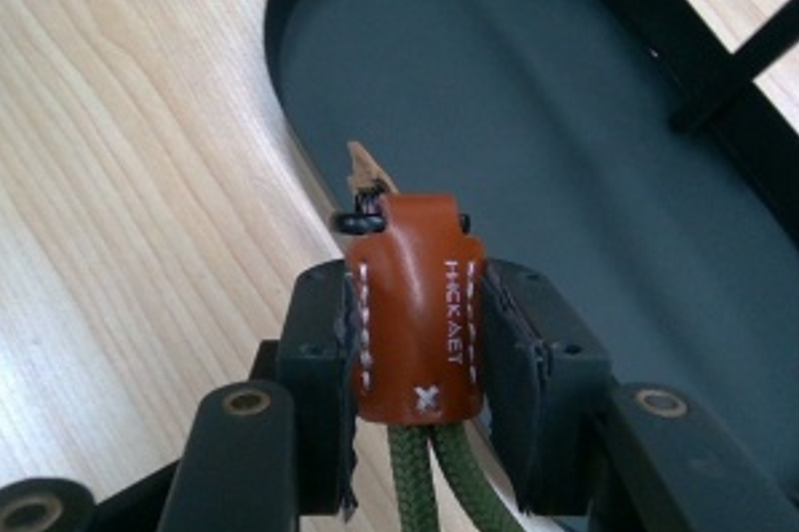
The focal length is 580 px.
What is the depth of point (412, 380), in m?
0.093
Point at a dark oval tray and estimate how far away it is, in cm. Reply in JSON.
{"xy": [468, 60], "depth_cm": 25.0}
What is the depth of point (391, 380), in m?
0.094
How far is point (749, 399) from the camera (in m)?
0.219
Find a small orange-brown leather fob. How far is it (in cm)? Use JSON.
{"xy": [412, 263], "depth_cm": 9.6}
